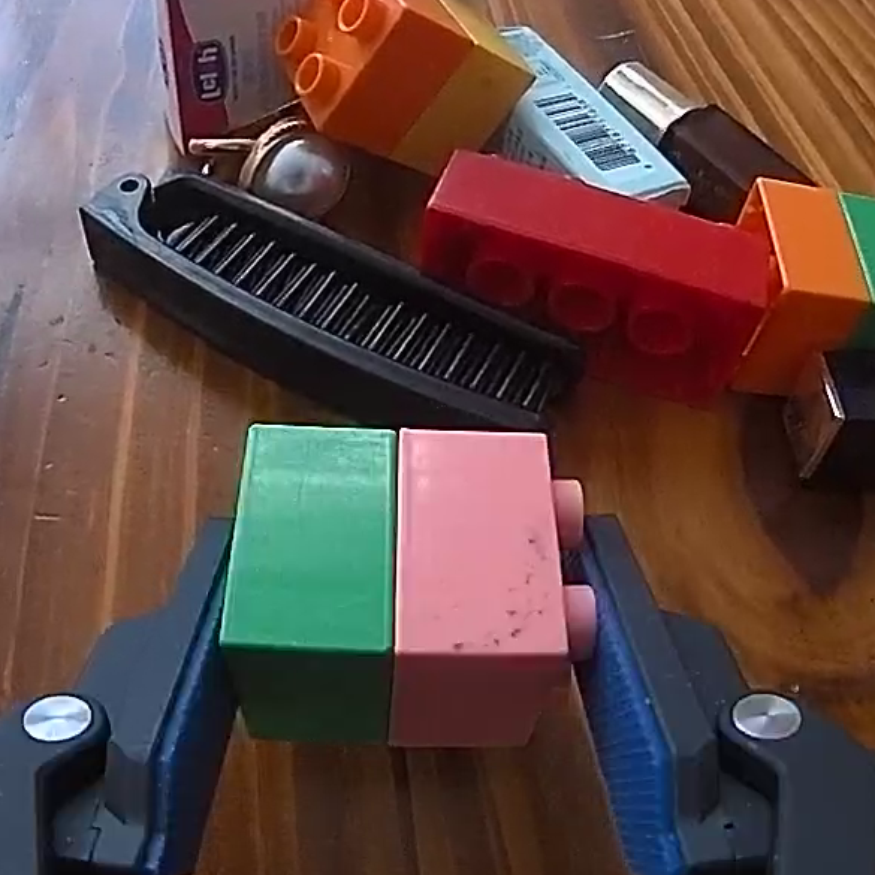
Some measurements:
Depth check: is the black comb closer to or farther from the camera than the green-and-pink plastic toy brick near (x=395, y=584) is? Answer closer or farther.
farther
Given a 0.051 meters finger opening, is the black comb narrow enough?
yes
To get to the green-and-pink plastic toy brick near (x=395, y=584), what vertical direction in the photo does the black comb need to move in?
down
